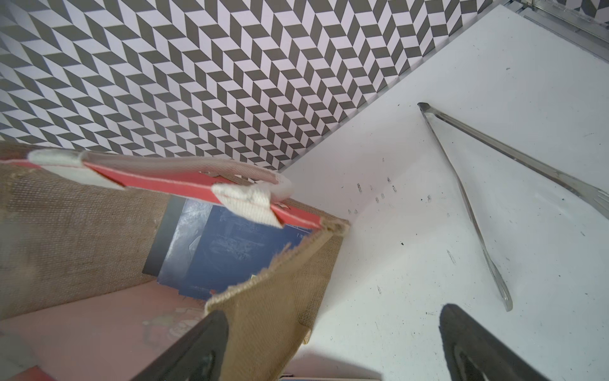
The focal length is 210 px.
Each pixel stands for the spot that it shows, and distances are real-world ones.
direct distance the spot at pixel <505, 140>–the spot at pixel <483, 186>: 63 millimeters
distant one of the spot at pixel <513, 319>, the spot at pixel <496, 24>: The spot at pixel <496, 24>
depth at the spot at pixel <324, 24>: 350 millimeters
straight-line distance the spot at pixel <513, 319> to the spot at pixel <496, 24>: 403 millimeters
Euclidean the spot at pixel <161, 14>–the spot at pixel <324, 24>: 239 millimeters
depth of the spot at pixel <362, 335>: 277 millimeters
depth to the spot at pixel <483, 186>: 263 millimeters
